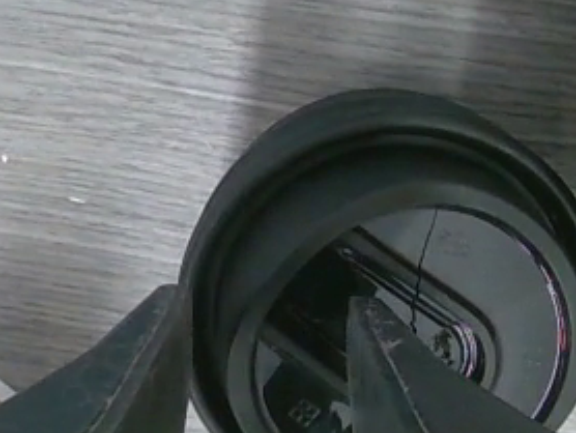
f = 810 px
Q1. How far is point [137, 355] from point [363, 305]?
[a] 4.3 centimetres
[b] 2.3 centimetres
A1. a

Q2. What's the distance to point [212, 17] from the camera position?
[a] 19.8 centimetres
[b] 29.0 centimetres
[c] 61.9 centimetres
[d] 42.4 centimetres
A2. a

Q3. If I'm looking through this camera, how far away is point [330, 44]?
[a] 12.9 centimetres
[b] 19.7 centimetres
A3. b

